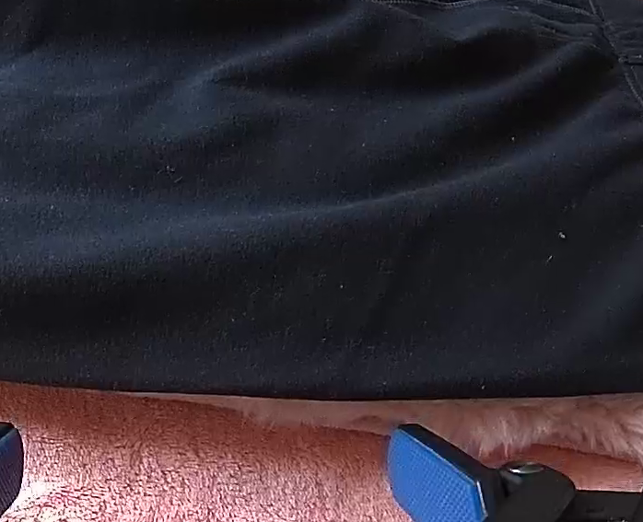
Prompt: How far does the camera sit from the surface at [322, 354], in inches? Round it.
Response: I'd say 9 inches.

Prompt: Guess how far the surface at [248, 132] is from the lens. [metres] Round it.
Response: About 0.27 metres from the camera.

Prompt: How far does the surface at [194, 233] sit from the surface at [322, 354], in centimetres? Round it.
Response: 6 centimetres or so.

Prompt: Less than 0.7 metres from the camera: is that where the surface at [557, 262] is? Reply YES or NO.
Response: YES.

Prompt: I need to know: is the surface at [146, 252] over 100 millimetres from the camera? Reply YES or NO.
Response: YES.

